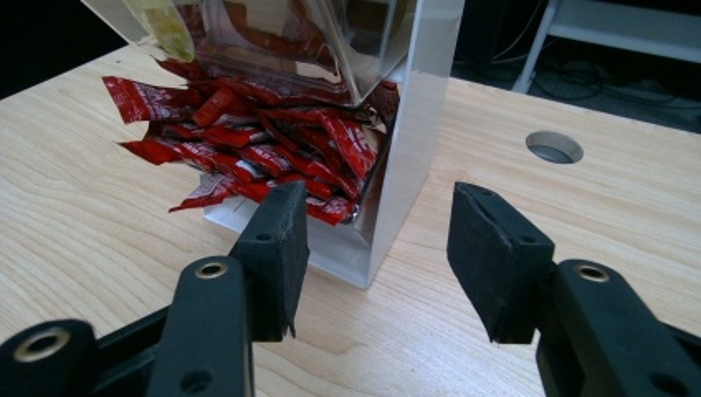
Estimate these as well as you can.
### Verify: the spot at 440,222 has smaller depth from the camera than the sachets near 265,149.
No.

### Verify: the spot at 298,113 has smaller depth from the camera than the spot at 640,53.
Yes.

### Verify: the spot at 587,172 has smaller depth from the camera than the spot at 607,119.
Yes.

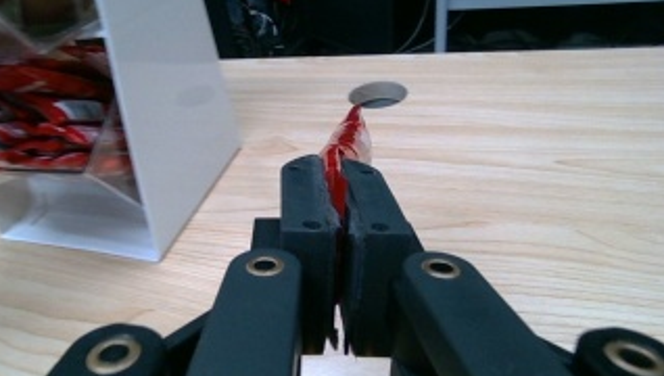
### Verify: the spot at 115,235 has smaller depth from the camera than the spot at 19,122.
No.

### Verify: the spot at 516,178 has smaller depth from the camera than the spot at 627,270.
No.

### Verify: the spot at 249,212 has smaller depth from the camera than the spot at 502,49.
Yes.

